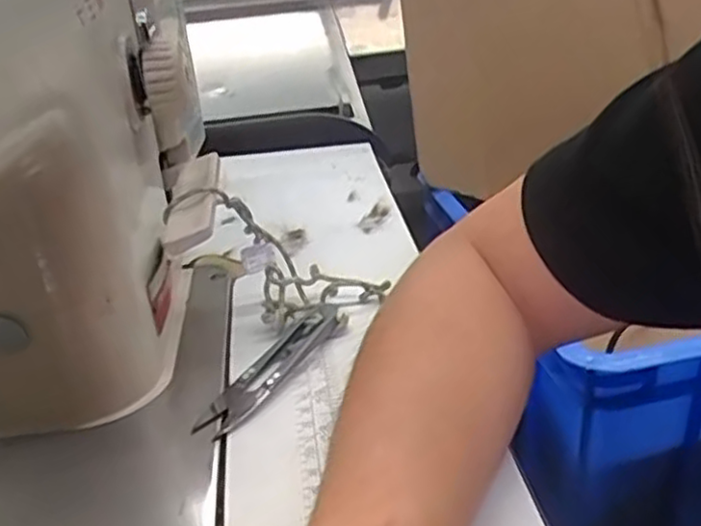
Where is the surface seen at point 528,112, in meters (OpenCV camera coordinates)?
(0.195, -0.166, 0.800)

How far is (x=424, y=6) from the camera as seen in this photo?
704 mm

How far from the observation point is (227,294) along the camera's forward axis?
1.420 ft

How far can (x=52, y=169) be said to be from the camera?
0.879 feet

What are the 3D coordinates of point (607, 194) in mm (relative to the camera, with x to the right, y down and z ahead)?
(100, -27, 282)

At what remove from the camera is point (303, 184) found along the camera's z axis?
0.59m

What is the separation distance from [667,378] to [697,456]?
3.65 inches

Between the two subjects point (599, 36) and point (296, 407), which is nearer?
point (296, 407)

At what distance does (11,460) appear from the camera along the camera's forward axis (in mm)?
320

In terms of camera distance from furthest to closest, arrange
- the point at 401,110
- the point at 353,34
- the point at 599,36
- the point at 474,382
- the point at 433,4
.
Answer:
the point at 401,110
the point at 353,34
the point at 599,36
the point at 433,4
the point at 474,382

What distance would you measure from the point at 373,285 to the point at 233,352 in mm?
89

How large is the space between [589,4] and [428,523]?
71.6 centimetres

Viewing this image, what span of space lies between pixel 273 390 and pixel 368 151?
0.35 metres

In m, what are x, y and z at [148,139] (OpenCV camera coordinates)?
(-0.111, -0.068, 0.402)

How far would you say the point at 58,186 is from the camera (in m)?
0.28

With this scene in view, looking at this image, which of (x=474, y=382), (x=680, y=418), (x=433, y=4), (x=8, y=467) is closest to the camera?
(x=474, y=382)

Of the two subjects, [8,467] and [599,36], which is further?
[599,36]

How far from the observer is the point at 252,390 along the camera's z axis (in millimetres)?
345

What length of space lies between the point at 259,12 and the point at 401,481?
894mm

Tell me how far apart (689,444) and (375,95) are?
28.14 inches

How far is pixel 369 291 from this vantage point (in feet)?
1.37

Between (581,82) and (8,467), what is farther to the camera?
(581,82)

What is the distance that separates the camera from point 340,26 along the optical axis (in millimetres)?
980
